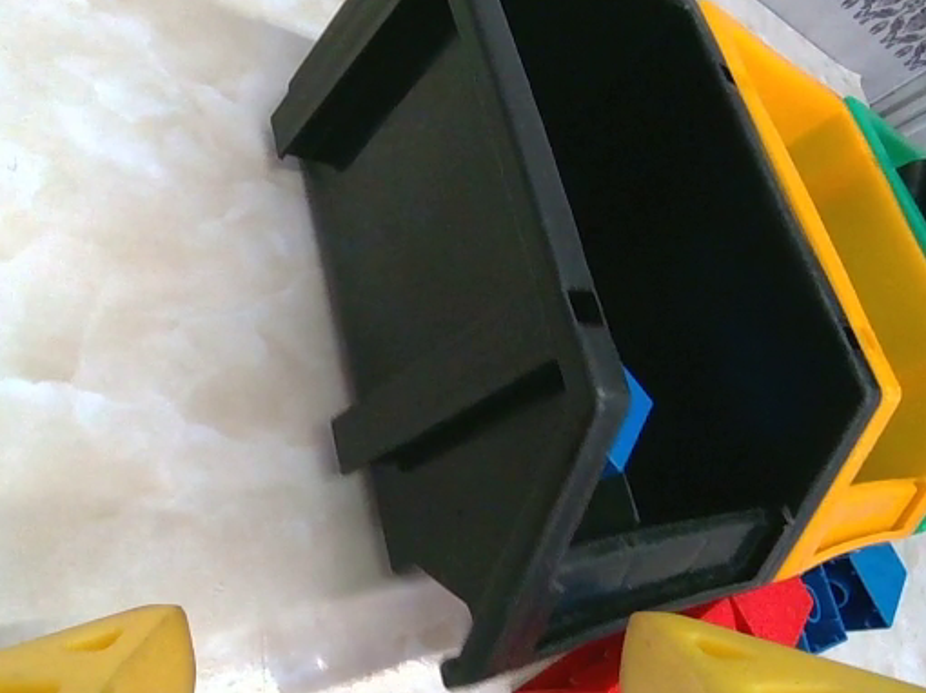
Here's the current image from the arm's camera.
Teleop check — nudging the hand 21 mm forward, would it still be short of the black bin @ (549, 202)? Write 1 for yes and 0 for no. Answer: 1
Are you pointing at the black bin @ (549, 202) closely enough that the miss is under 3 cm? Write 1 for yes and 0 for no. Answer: 0
